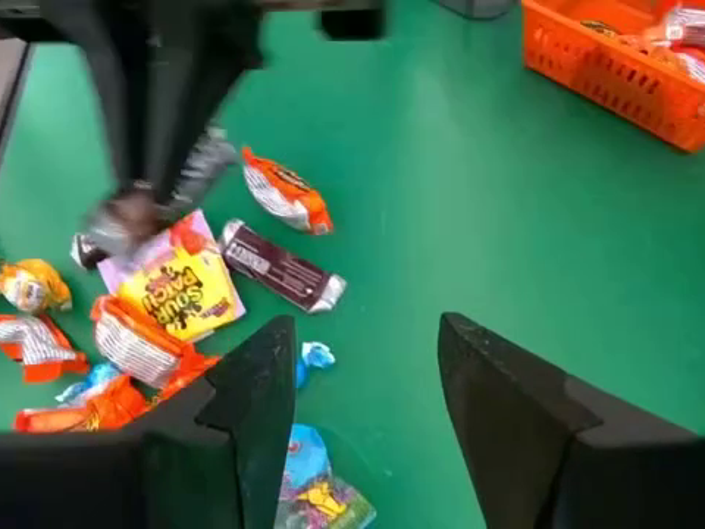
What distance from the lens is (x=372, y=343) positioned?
0.28 meters

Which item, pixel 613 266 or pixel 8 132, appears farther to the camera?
pixel 8 132

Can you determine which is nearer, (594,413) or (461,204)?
(594,413)

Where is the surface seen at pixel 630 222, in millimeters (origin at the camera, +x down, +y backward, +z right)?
(-26, -302, 169)

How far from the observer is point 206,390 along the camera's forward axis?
0.228ft

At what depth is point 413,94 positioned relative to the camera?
0.35m

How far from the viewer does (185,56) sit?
169mm

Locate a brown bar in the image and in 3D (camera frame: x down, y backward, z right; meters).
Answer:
[281, 265], at (0.000, -0.295, -0.045)

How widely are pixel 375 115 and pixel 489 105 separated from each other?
8.1cm

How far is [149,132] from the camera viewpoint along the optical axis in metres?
0.18

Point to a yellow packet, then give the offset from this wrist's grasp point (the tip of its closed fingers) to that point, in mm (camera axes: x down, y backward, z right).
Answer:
[176, 287], offset (-4, -182, -112)

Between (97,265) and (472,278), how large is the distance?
0.804ft

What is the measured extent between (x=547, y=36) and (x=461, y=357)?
0.30 m

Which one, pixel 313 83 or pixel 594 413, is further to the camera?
pixel 313 83

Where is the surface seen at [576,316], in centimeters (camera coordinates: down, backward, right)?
(3.0, -28.2, 12.7)

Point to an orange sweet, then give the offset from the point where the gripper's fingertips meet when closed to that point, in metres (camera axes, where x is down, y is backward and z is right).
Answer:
(285, 187), offset (-0.068, -0.196, -0.046)

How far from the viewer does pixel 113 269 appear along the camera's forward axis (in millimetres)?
303

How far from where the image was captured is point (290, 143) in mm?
344

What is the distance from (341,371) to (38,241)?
23.5 centimetres

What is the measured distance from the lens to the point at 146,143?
0.18 m
